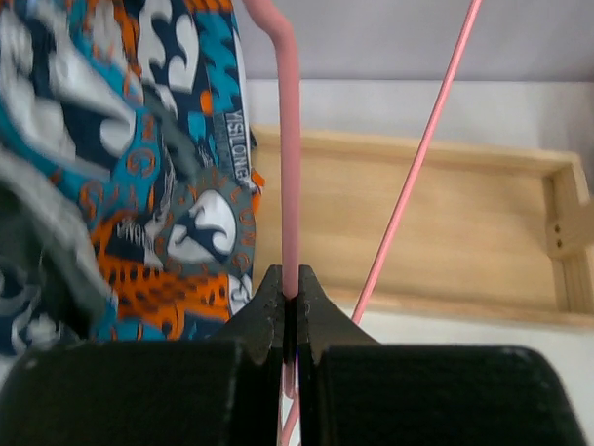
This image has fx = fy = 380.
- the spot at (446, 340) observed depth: 48cm.
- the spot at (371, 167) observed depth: 57cm.
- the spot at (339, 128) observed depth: 61cm.
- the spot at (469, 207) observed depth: 54cm.
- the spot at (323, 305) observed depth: 10cm.
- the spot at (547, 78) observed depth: 63cm.
